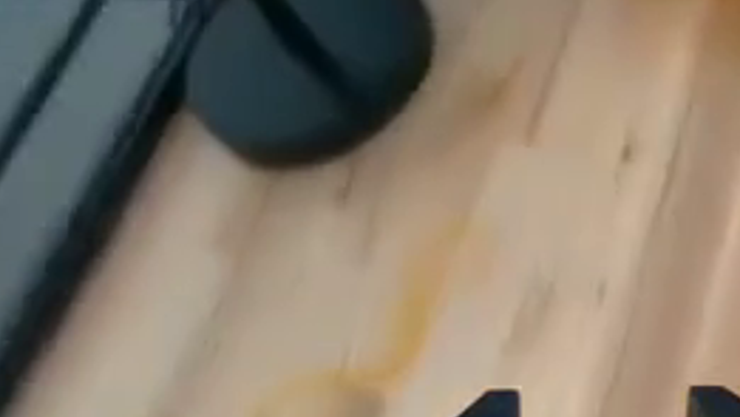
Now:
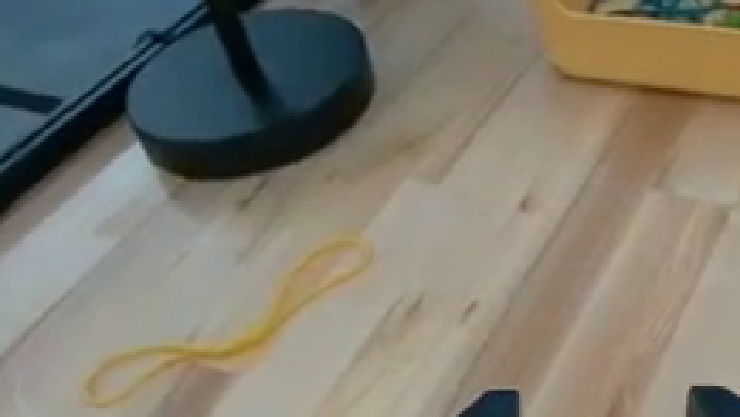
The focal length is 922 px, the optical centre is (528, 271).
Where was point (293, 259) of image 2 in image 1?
[410, 255]
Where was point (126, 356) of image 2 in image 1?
[282, 387]
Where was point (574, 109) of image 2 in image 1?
[652, 21]
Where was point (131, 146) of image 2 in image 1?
[209, 141]
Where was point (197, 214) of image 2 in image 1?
[299, 215]
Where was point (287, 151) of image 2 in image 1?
[368, 128]
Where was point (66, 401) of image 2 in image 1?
out of view
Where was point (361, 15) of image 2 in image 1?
out of view
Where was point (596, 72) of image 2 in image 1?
out of view
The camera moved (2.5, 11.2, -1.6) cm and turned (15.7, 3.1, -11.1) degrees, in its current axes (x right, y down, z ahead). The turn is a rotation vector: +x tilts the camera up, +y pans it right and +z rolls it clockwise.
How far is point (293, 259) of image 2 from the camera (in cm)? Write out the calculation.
Same point in image 1: (410, 255)
Lens distortion: small
With the camera's turn undone = (410, 255) rotated by (-15.7, -3.1, 11.1) degrees = (335, 484)
Parallax in y = 484 - 259 = 225 px
Pixels from centre = 484 - 271 = 213 px
Depth = (focal length × move down - pixels from centre × move ahead) / parallax = (922 × 11.2 - 213 × (-1.6)) / 225 = (10326.4 - (-340.8)) / 225 = 10667.2 / 225 = 47.4 cm
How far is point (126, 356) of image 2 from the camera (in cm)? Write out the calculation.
Same point in image 1: (282, 387)
Lens distortion: small
With the camera's turn undone = (282, 387) rotated by (-15.7, -3.1, 11.1) degrees = (163, 602)
Parallax in y = 602 - 356 = 246 px
Pixels from centre = 602 - 271 = 331 px
Depth = (focal length × move down - pixels from centre × move ahead) / parallax = (922 × 11.2 - 331 × (-1.6)) / 246 = (10326.4 - (-529.6)) / 246 = 10856 / 246 = 44.1 cm
